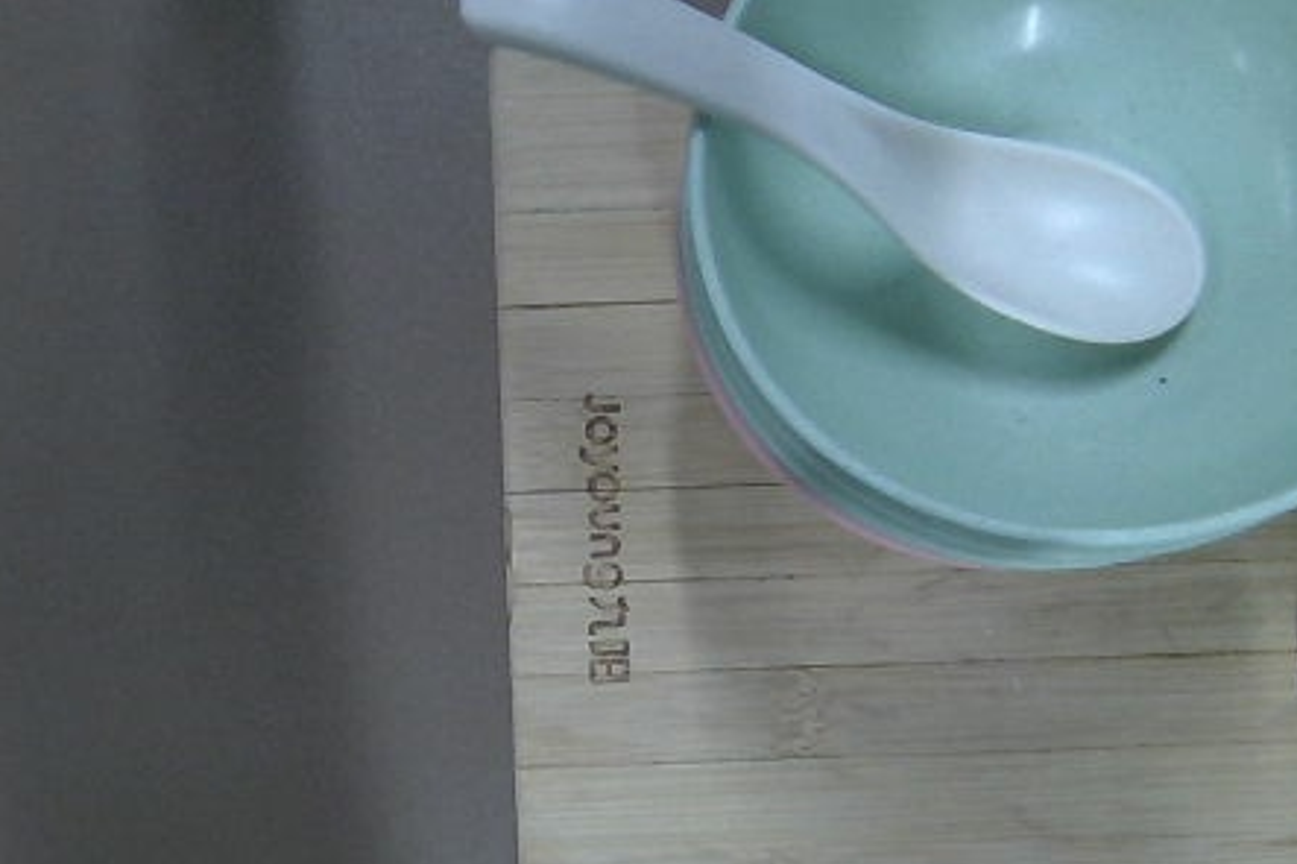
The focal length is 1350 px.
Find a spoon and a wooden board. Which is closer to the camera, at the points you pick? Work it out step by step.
Spoon: at (1067, 241), depth ≈ 26.6 cm
Wooden board: at (838, 774), depth ≈ 33.9 cm
Compare the depths: 26.6 < 33.9
Closer to the camera: spoon
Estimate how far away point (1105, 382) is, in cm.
27.4
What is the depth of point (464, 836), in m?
0.35
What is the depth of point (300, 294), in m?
0.34
